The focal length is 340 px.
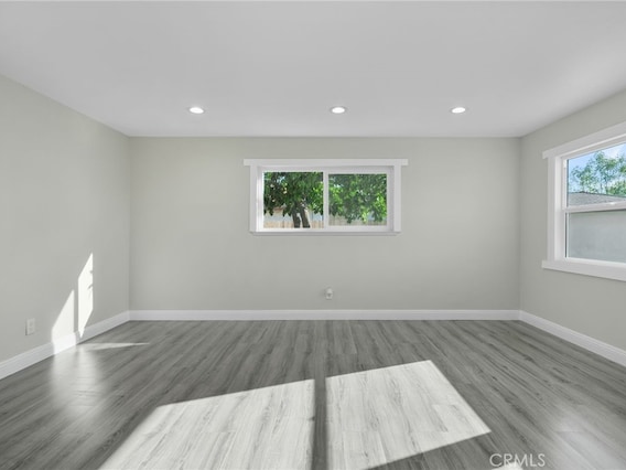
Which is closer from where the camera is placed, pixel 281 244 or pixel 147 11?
pixel 147 11

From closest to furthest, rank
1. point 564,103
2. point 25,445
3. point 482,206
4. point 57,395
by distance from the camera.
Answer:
point 25,445 < point 57,395 < point 564,103 < point 482,206

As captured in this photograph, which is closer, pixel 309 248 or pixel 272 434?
pixel 272 434

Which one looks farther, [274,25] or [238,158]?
[238,158]

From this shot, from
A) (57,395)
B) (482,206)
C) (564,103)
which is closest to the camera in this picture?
(57,395)

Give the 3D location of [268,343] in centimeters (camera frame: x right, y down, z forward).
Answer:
(-45, 111, 349)

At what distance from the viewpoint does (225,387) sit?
98.4 inches

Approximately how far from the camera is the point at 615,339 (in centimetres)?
294

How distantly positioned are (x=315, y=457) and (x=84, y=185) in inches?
141

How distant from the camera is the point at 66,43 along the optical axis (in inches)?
89.7

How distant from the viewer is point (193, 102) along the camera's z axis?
328 cm

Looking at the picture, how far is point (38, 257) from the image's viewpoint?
3.09 metres

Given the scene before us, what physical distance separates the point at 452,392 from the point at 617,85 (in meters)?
2.87

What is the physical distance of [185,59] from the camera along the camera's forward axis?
246cm

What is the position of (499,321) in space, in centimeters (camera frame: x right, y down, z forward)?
(241, 112, 429)

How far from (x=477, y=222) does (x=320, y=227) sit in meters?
2.09

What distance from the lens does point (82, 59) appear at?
2.48 meters

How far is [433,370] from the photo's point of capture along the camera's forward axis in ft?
9.06

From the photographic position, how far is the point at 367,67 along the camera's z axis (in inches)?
100

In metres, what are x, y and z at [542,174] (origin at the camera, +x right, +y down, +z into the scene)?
(2.75, -0.72, 3.96)

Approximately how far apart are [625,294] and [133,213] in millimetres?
5412

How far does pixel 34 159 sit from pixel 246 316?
2.73m

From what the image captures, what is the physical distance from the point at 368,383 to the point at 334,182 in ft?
9.10
